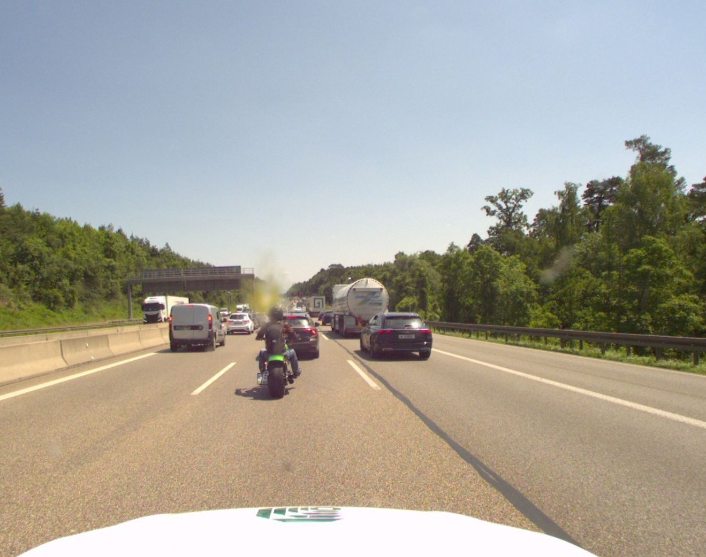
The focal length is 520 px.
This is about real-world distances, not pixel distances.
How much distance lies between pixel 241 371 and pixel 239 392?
11.7ft

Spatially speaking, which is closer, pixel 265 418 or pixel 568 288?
pixel 265 418

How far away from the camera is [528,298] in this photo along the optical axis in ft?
151

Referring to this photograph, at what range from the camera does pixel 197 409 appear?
789 centimetres

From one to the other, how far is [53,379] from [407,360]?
984 centimetres

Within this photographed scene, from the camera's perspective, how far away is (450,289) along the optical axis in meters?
70.0

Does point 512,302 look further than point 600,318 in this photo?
Yes

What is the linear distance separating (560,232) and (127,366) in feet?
175

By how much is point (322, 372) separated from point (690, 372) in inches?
330

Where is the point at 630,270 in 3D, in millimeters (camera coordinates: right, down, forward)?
(19336, -433, 39653)

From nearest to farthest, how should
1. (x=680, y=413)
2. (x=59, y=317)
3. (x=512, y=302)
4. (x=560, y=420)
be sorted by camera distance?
(x=560, y=420) → (x=680, y=413) → (x=512, y=302) → (x=59, y=317)

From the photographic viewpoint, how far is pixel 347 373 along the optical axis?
12.4 meters

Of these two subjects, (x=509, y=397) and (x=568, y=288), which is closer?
(x=509, y=397)

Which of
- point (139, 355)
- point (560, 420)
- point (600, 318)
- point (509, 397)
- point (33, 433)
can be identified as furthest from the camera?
point (600, 318)

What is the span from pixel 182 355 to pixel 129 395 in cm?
882

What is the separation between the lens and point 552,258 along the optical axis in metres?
60.8

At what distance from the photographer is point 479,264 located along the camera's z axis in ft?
191

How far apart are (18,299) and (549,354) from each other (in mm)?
66847

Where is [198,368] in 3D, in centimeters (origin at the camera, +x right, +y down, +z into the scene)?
(-427, 244, 1371)

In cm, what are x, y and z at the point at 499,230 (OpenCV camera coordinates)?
(2086, -666, 7982)

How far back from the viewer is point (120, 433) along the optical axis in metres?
6.22

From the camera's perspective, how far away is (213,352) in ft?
62.5

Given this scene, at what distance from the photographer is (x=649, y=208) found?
47549 mm
